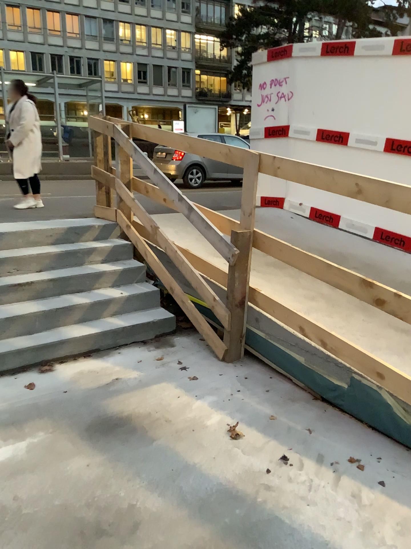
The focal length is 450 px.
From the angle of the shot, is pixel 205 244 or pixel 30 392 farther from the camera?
pixel 205 244

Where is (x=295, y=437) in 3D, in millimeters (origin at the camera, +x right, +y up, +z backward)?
(494, -919, -2475)

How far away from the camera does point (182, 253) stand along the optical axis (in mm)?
3818

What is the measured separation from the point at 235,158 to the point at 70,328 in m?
1.82

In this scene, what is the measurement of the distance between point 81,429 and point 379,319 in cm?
207

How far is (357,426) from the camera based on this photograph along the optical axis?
8.40 feet

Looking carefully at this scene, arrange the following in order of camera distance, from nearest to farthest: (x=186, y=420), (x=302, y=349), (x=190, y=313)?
(x=186, y=420) < (x=302, y=349) < (x=190, y=313)

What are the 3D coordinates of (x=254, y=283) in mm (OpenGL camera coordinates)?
(422, -123, -3830)

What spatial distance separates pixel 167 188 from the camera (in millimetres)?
3680

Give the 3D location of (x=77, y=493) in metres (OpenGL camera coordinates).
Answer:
(-0.59, -1.03, -2.08)

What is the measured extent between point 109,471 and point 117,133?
3070 millimetres

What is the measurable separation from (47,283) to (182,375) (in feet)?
4.87

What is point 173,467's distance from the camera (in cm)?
226

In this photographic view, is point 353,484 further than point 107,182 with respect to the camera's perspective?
No

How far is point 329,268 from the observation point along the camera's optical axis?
102 inches

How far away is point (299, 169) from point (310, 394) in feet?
4.61

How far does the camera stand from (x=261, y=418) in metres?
2.66

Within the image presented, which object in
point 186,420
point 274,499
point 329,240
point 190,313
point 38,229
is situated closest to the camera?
point 274,499

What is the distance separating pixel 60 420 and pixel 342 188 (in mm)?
2087

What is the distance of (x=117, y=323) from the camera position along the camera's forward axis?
3.73m

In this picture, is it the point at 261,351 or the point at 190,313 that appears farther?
the point at 190,313

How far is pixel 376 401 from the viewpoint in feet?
8.13

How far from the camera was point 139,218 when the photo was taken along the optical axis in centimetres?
428
